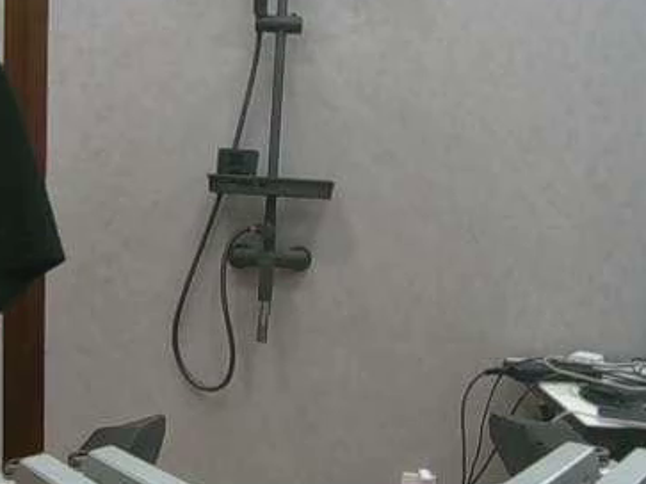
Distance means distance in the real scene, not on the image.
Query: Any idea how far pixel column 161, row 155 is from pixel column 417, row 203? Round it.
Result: 0.6 m
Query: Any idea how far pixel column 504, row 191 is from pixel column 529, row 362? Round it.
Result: 0.4 m
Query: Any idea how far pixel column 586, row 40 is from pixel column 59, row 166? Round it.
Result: 1.3 m
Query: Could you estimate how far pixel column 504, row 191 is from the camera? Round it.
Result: 1.7 m
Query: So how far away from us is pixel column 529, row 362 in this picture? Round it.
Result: 1.5 m
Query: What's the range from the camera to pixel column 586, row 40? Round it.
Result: 1.7 m
